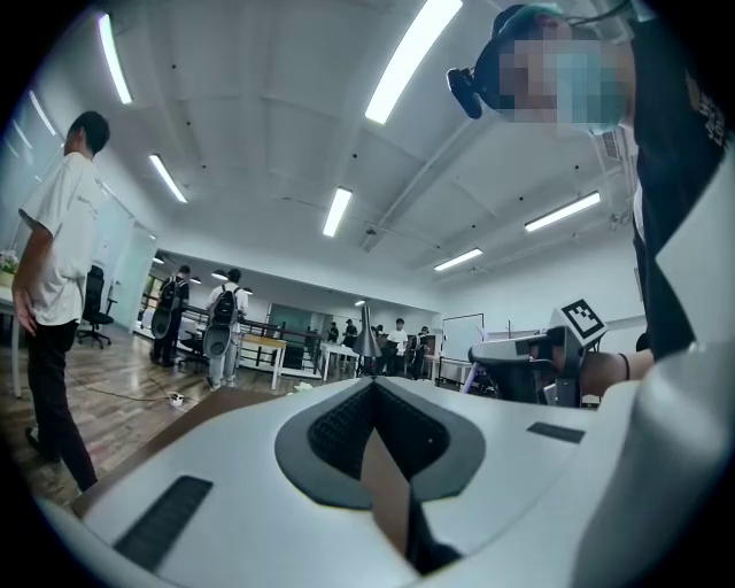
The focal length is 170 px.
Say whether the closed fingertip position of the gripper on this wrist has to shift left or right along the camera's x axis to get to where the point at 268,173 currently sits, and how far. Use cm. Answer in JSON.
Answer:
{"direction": "left", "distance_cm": 196.5}

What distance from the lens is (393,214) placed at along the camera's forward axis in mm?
3238

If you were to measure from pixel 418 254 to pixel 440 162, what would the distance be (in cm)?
263.4

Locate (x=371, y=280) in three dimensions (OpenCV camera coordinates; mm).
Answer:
(60, -323, 4586)

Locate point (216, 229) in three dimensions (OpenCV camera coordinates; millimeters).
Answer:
(-3717, -1556, 3275)

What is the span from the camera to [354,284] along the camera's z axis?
4.40 meters

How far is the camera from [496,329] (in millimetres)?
3589

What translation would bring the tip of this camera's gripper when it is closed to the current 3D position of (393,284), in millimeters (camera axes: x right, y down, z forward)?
(664, -296, 4687)

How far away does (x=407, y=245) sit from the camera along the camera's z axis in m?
4.24

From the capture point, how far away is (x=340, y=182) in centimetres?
276.3

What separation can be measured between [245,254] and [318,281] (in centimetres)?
188.8

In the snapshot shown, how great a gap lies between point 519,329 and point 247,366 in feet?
19.46

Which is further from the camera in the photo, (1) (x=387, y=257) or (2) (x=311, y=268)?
(1) (x=387, y=257)

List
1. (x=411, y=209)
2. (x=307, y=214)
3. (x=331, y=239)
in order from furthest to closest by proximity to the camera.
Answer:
(x=331, y=239) → (x=307, y=214) → (x=411, y=209)

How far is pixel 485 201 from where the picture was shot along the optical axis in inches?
97.88

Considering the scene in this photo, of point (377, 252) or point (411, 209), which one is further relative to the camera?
point (377, 252)

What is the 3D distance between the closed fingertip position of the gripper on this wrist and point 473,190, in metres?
3.30

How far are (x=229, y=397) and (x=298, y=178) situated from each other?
11.701 ft

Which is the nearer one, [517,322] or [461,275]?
[517,322]

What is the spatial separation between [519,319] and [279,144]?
227.63 inches

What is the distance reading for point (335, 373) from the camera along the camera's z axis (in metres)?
4.13

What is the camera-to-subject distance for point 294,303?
20.683 feet

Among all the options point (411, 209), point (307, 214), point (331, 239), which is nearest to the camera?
point (411, 209)

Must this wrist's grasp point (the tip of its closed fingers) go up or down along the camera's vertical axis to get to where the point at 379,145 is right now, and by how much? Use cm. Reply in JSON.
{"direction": "up", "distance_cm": 222.3}

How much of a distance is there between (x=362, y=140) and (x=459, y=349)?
4086mm

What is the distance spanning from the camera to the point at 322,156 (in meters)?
2.37

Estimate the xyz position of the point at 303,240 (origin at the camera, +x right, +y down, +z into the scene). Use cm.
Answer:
(-163.2, -130.7, 407.4)
